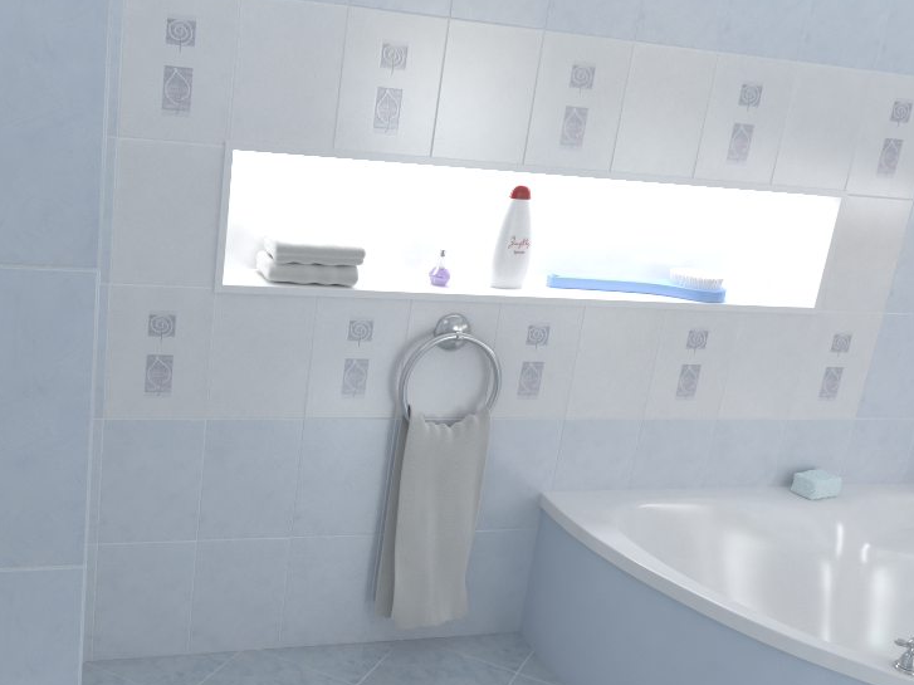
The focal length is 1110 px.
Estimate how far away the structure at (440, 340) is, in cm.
290.9
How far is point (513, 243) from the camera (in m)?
2.950
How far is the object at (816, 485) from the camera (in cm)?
336.4
